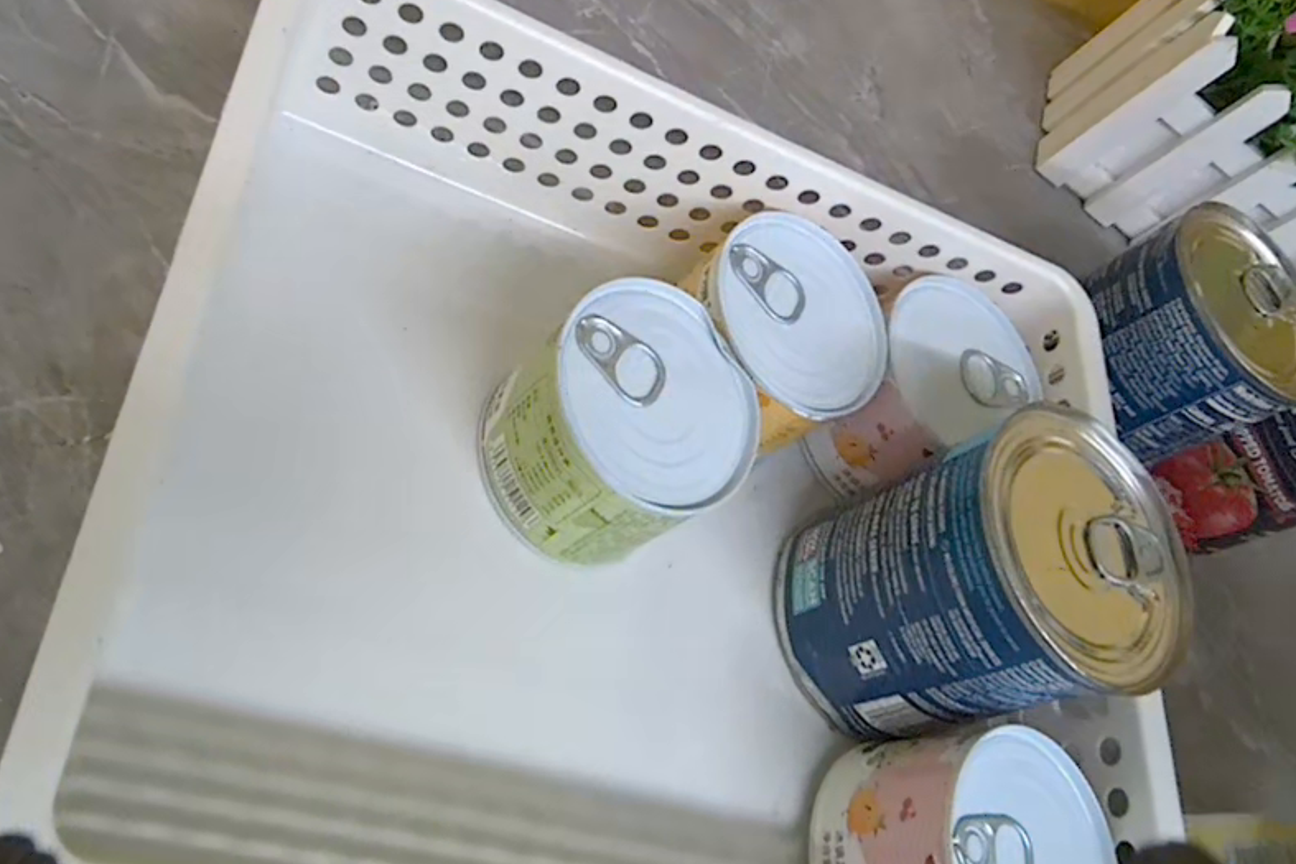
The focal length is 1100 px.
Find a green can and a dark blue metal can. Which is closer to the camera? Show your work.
Green can: at (624, 427), depth ≈ 34.6 cm
Dark blue metal can: at (1207, 311), depth ≈ 43.9 cm
Comparison: 34.6 < 43.9
Closer: green can
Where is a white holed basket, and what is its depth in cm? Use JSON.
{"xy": [361, 729], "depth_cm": 32.9}
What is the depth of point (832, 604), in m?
0.385
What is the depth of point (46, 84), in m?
0.371
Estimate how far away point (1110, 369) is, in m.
0.469
